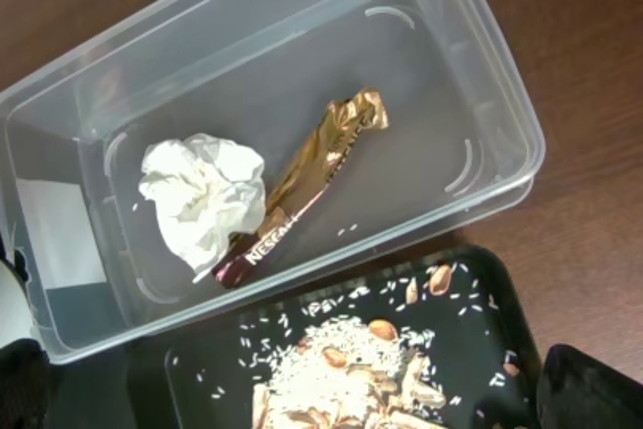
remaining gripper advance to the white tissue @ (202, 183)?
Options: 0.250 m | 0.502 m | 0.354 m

0.250 m

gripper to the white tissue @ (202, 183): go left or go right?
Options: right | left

left

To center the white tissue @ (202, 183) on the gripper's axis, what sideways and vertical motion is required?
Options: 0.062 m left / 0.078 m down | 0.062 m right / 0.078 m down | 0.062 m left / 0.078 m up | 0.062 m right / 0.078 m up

0.062 m left / 0.078 m down

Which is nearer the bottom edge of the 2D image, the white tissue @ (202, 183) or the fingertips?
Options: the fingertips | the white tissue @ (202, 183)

the fingertips

